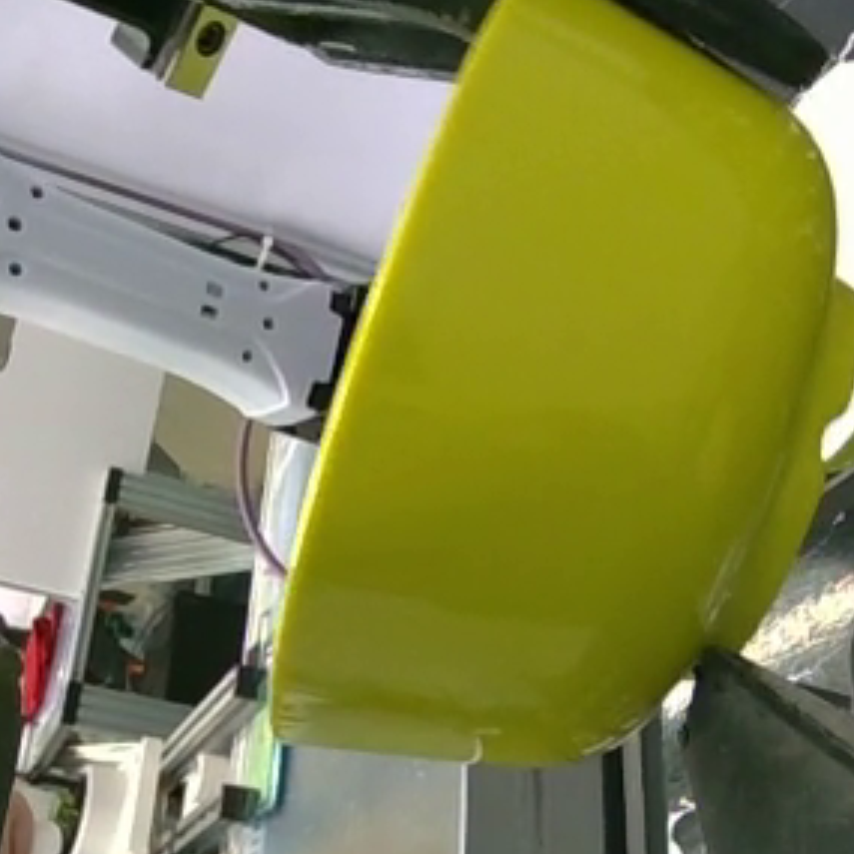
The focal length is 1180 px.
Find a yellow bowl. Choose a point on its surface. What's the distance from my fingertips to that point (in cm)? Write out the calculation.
Where the fingertips would meet: pixel (342, 663), depth ≈ 14.9 cm
Yellow bowl: pixel (567, 483), depth ≈ 11.9 cm
Forward = object depth - fingertip depth = 11.9 - 14.9 = -3.0 cm
Right of the fingertips ≈ 2.3 cm
Down from the fingertips ≈ -2.2 cm
Total distance = √(forward² + right² + down²) = √((-3.0)² + 2.3² + (-2.2)²) = 4.4 cm
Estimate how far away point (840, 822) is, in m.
0.10
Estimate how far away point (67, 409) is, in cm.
264.6
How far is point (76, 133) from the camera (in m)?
0.87
